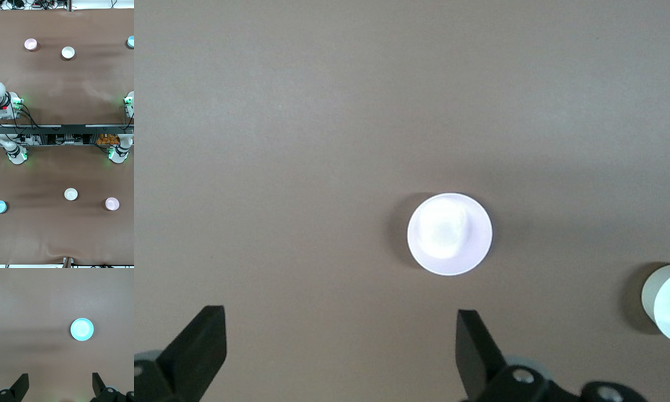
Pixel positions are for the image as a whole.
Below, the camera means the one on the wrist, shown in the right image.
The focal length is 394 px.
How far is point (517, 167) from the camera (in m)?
0.58
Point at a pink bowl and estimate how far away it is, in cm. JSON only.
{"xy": [449, 231], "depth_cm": 59.6}
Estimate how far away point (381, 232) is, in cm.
59.9
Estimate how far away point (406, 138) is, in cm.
58.0
